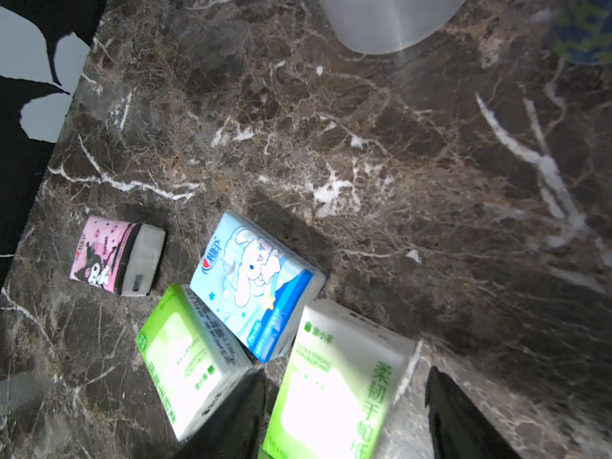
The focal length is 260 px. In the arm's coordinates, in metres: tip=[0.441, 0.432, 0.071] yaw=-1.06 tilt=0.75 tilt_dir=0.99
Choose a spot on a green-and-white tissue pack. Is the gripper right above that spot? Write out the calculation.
Green-and-white tissue pack: pixel (334, 396)
Where the gripper would land: (364, 366)
Offset right in the picture ≈ -0.015 m
Offset up in the picture ≈ -0.013 m
Picture right, in the arm's axes = (cos(yaw), sin(yaw)) = (cos(-1.06), sin(-1.06)) = (0.489, -0.872)
Picture up, in the arm's axes = (-sin(yaw), cos(yaw)) = (0.872, 0.489)
Move = offset right * picture right + offset up * picture up = -0.015 * (0.489, -0.872) + (-0.013) * (0.872, 0.489) = (-0.019, 0.007) m
Target = tip + move = (0.441, 0.432) + (-0.019, 0.007) = (0.422, 0.439) m
Distance to move = sqrt((-0.019)^2 + 0.007^2) = 0.02025 m
Lined up (within 0.02 m)? 0.02025 >= 0.02, so no
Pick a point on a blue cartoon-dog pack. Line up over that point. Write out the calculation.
Blue cartoon-dog pack: pixel (253, 278)
Where the gripper would land: (364, 366)
Offset right in the picture ≈ -0.066 m
Offset up in the picture ≈ 0.037 m
Picture right, in the arm's axes = (cos(yaw), sin(yaw)) = (cos(-1.06), sin(-1.06)) = (0.489, -0.872)
Picture up, in the arm's axes = (-sin(yaw), cos(yaw)) = (0.872, 0.489)
Move = offset right * picture right + offset up * picture up = -0.066 * (0.489, -0.872) + 0.037 * (0.872, 0.489) = (0.000, 0.076) m
Target = tip + move = (0.441, 0.432) + (0.000, 0.076) = (0.441, 0.508) m
Distance to move = sqrt(0.000^2 + 0.076^2) = 0.076 m
Already lined up (within 0.02 m)? 0.076 >= 0.02, so no
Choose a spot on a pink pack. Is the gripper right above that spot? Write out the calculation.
Pink pack: pixel (114, 257)
Where the gripper would land: (364, 366)
Offset right in the picture ≈ -0.202 m
Offset up in the picture ≈ 0.053 m
Picture right, in the arm's axes = (cos(yaw), sin(yaw)) = (cos(-1.06), sin(-1.06)) = (0.489, -0.872)
Picture up, in the arm's axes = (-sin(yaw), cos(yaw)) = (0.872, 0.489)
Move = offset right * picture right + offset up * picture up = -0.202 * (0.489, -0.872) + 0.053 * (0.872, 0.489) = (-0.053, 0.202) m
Target = tip + move = (0.441, 0.432) + (-0.053, 0.202) = (0.388, 0.634) m
Distance to move = sqrt((-0.053)^2 + 0.202^2) = 0.209 m
Lined up (within 0.02 m)? 0.209 >= 0.02, so no
